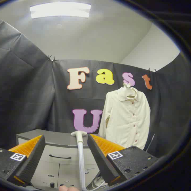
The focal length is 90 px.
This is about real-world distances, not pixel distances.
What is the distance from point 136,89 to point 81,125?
668 millimetres

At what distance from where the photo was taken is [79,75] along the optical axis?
0.98 metres

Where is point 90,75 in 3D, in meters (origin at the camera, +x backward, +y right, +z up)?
(-1.026, -0.050, 0.271)

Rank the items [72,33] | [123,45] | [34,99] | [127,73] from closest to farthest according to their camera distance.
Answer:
[34,99] < [127,73] < [72,33] < [123,45]

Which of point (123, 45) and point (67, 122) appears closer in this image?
point (67, 122)

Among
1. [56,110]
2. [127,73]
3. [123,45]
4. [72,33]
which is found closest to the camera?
[56,110]

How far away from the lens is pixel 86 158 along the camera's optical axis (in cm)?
31.2

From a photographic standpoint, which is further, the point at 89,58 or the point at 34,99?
the point at 89,58

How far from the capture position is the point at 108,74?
108.7 cm

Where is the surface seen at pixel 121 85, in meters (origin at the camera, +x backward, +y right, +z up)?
(-1.082, 0.347, 0.151)

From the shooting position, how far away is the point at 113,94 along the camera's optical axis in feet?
2.17

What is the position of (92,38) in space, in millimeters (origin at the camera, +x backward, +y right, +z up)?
(-1756, 70, 1615)

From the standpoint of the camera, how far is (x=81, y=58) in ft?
7.34

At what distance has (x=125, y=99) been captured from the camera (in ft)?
2.10

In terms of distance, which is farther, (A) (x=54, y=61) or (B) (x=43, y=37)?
(B) (x=43, y=37)

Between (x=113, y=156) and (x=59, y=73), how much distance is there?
3.470 feet

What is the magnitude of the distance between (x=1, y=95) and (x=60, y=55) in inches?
82.99

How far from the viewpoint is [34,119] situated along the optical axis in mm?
531

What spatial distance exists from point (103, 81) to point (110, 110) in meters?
0.53

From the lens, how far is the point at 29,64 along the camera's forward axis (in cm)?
53.1

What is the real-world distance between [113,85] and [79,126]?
653 mm

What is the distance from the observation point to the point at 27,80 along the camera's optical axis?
0.53 m

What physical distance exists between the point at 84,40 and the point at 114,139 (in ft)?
7.49
